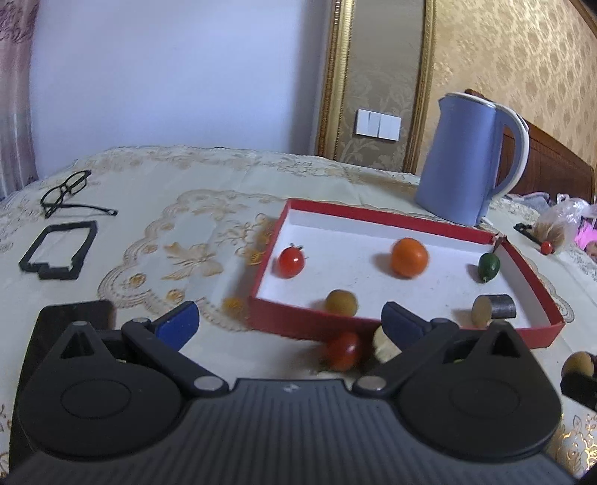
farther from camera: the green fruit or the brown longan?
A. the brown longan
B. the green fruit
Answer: B.
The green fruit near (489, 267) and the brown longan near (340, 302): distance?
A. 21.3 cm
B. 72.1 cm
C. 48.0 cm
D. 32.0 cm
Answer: A.
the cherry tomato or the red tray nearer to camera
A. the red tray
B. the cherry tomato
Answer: A.
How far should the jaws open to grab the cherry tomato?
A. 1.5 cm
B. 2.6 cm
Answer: B.
